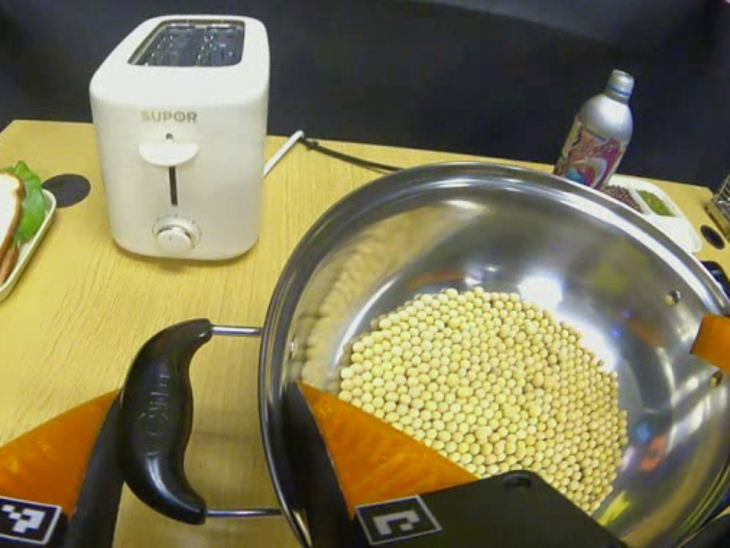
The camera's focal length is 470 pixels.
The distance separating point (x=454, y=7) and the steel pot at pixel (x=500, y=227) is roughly 42 cm.
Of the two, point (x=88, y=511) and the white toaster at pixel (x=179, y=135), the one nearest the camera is point (x=88, y=511).
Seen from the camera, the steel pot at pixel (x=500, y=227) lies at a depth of 27 cm.
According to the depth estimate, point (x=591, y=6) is 52 cm from the camera.
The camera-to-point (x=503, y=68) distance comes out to 57 cm.
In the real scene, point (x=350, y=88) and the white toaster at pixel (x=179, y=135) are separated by 37 cm, point to point.
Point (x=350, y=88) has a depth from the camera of 56 cm.
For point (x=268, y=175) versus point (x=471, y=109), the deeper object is point (x=471, y=109).
